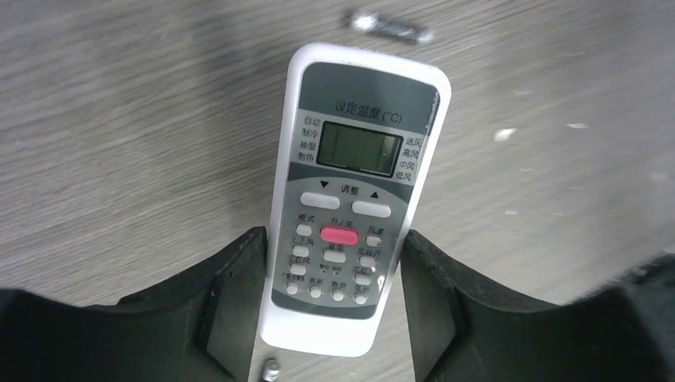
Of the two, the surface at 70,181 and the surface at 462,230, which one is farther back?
the surface at 462,230
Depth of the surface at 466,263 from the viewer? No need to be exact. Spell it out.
two hundred fifty-six millimetres
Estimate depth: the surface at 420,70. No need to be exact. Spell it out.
one hundred eight millimetres
